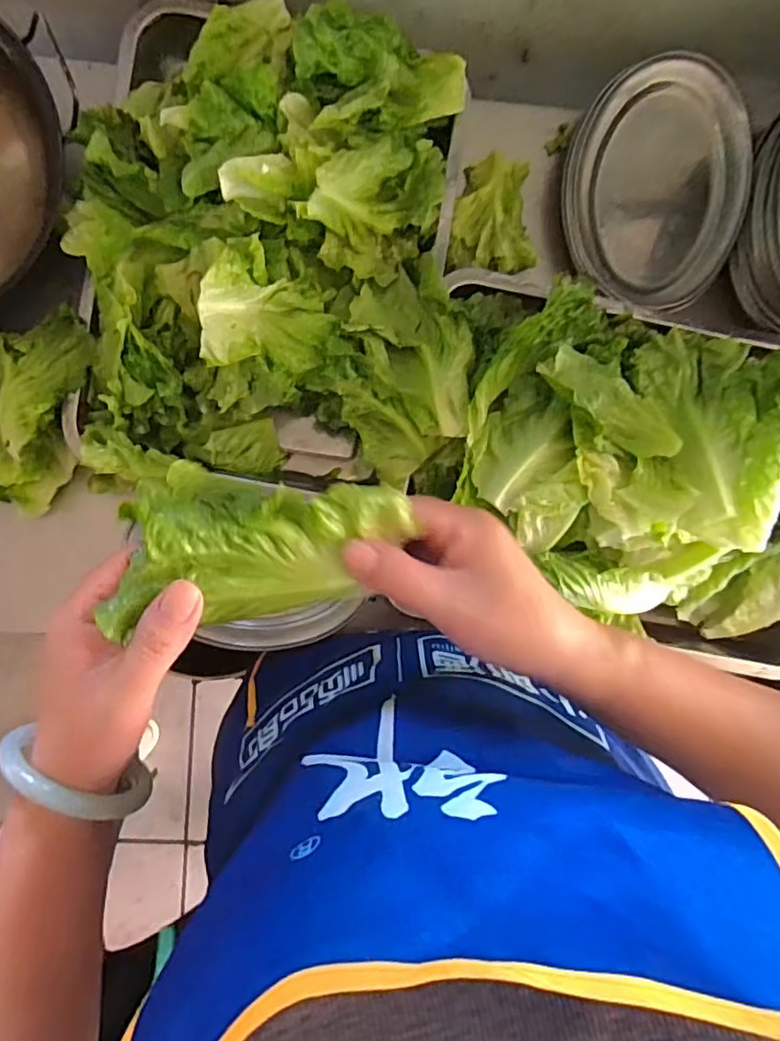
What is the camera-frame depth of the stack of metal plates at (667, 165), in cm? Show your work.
Opposite edges: (657, 54), (659, 312)
True size across the view ≈ 22.7 cm
Size in pixels = √((659 - 657)² + (312 - 54)²) = 258 px
Focal length ≈ 590 px
Distance from the camera = focal length · true size / size in pixels = 590 · 22.7 / 258 = 51.9 cm
